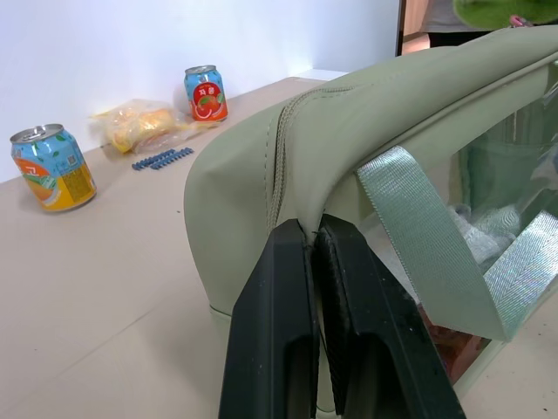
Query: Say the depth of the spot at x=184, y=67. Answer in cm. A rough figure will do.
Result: about 62 centimetres
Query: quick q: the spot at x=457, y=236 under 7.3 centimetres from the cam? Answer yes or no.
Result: no
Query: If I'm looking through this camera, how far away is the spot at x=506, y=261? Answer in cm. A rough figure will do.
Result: about 14 centimetres
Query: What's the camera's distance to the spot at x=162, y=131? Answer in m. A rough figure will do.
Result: about 0.51 metres
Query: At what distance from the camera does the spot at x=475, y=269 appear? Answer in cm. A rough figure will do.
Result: about 10 centimetres
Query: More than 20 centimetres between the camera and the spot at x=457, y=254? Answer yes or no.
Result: no
